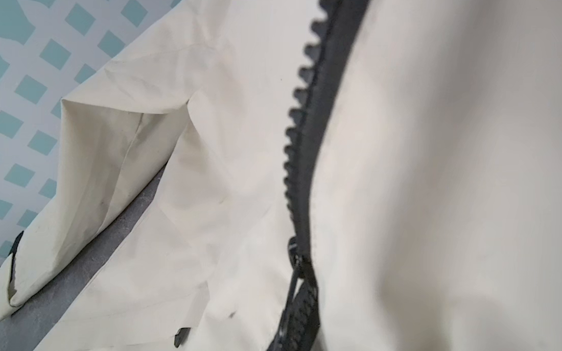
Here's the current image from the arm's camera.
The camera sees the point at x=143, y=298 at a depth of 25 centimetres.
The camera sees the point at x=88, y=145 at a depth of 30 centimetres.
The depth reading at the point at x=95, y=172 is 32 centimetres.
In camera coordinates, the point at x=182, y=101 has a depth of 27 centimetres.
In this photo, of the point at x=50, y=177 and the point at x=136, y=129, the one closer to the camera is the point at x=136, y=129.
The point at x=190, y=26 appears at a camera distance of 27 centimetres.
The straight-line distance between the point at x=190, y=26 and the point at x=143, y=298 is 19 centimetres.
